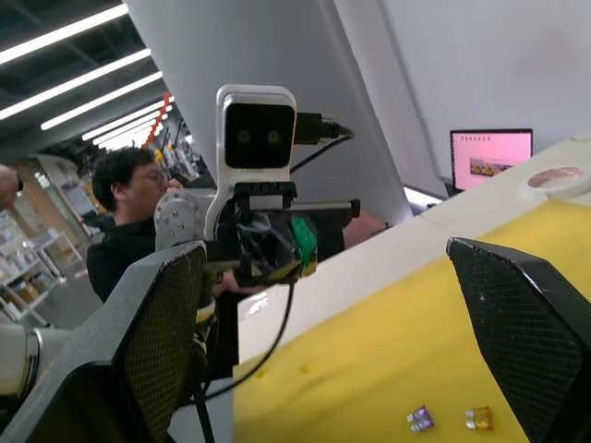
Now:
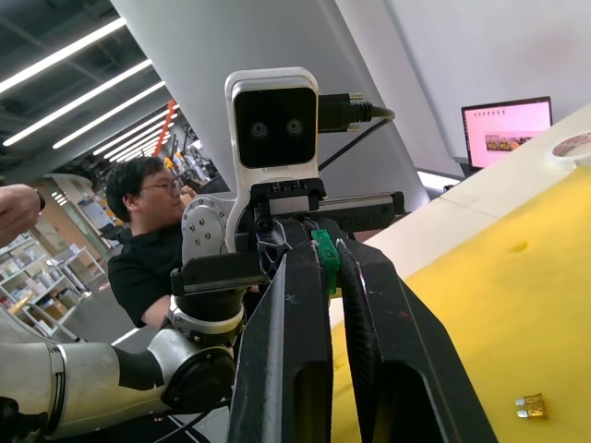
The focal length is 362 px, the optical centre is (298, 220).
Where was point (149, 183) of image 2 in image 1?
[139, 173]
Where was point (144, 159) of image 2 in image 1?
[136, 149]
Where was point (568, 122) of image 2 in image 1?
[546, 154]
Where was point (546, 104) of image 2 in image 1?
[528, 136]
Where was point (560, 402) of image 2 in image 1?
[504, 415]
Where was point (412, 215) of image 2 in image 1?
[392, 229]
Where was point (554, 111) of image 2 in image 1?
[536, 142]
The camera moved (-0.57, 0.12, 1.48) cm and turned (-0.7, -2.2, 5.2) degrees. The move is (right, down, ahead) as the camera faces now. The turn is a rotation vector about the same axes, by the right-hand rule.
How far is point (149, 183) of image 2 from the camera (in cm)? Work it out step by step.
In image 1: (139, 173)
Lens distortion: small
Without the rotation = (139, 173) rotated by (0.7, 2.2, -5.2) degrees = (151, 183)
Shift in x = 151 - 149 = 2 px, too small to triangulate
Depth ~ 98.6 cm
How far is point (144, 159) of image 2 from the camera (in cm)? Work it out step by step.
In image 1: (136, 149)
Lens distortion: small
Without the rotation = (136, 149) rotated by (0.7, 2.2, -5.2) degrees = (146, 160)
Shift in x = 146 - 144 = 2 px, too small to triangulate
Depth ~ 100.1 cm
